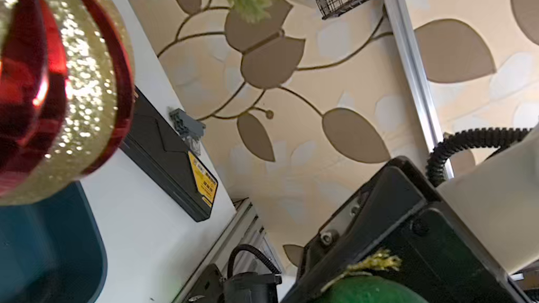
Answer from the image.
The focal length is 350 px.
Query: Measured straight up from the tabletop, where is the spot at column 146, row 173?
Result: 0.0 cm.
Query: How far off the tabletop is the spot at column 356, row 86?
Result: 29.9 cm.
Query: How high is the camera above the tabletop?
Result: 38.3 cm.
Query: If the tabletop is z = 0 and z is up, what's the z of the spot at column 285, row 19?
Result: 22.3 cm.
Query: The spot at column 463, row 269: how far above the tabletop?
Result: 38.2 cm.
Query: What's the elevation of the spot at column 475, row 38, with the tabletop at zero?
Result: 50.2 cm.
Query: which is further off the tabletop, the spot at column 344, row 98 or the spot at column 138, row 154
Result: The spot at column 344, row 98.
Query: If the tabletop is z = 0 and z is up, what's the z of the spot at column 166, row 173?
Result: 2.1 cm.
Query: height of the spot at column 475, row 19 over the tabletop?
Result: 50.9 cm.
